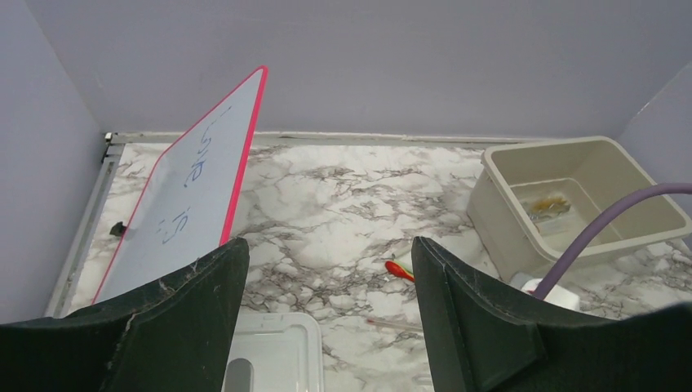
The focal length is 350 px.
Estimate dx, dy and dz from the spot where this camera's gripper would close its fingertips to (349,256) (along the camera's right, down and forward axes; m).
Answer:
(0.008, 0.076, 0.442)

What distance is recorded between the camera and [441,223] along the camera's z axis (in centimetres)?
65.9

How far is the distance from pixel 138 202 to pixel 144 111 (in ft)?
0.648

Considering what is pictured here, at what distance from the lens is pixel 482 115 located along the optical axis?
0.785 metres

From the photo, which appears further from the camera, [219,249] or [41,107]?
[41,107]

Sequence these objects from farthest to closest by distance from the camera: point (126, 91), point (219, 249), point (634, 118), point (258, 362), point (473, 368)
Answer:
point (634, 118) > point (126, 91) > point (258, 362) > point (219, 249) > point (473, 368)

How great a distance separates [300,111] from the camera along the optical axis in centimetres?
71.3

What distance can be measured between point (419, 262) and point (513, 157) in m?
0.547

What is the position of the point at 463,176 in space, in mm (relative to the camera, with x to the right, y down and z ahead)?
(240, -49, 739)

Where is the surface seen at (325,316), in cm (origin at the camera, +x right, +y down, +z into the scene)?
(-3.6, 17.3, 52.5)

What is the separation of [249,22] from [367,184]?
0.345 m

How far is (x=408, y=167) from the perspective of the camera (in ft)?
2.410

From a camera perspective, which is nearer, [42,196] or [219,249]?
[219,249]

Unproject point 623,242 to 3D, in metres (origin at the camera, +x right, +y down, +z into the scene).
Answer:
(0.393, 0.061, 0.501)

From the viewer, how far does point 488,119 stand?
800 millimetres

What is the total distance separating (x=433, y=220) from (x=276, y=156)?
0.330 metres

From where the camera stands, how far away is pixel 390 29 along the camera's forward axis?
0.596 metres

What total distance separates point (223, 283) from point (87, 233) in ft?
1.953

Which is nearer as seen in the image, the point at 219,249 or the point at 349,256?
the point at 219,249

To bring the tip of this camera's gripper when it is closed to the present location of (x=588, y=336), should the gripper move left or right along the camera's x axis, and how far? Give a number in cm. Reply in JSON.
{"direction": "right", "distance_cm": 3.9}

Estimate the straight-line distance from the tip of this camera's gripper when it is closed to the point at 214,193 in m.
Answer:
0.265

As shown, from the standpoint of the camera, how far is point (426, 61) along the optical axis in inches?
25.78

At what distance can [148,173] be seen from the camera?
0.641 m

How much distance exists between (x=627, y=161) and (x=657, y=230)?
0.413 ft

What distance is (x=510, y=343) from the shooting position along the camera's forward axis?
64 millimetres

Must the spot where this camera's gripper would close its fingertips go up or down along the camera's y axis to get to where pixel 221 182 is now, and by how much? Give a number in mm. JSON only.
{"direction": "up", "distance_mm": 38}

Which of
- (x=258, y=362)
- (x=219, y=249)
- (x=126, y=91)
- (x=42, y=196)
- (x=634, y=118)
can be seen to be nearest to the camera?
(x=219, y=249)
